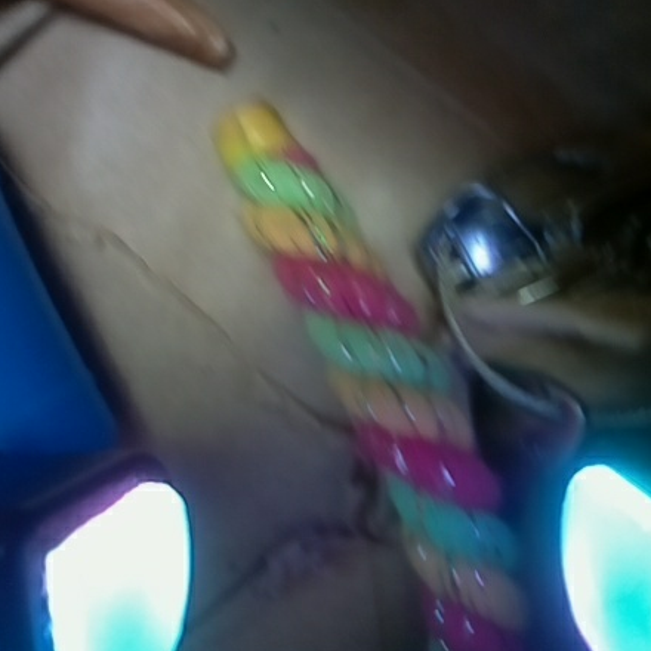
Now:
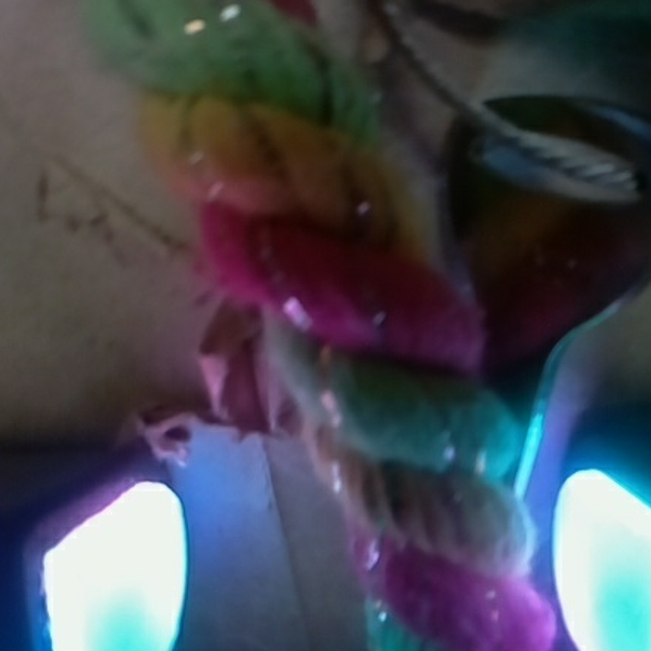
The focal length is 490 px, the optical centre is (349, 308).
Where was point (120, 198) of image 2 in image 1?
[294, 396]
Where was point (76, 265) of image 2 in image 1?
[265, 431]
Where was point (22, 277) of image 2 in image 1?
[232, 437]
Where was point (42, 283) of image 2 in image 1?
[243, 441]
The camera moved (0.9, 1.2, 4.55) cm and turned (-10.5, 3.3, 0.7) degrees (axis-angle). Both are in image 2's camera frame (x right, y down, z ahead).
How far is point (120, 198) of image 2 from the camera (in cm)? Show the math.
In image 1: (294, 396)
Lens distortion: small
With the camera's turn undone = (294, 396) rotated by (10.5, -3.3, -0.7) degrees = (267, 306)
Parallax in x = 267 − 120 = 147 px
Pixels from centre = 267 − 349 = -82 px
Depth = (focal length × move right − pixels from centre × move ahead) / parallax = (490 × 0.9 − (-82) × 4.55) / 147 = (441 − (-373.1)) / 147 = 814.1 / 147 = 5.5 cm
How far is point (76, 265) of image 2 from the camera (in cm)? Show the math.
In image 1: (265, 431)
Lens distortion: too large to triangulate
Depth by eye ≈ 5.6 cm
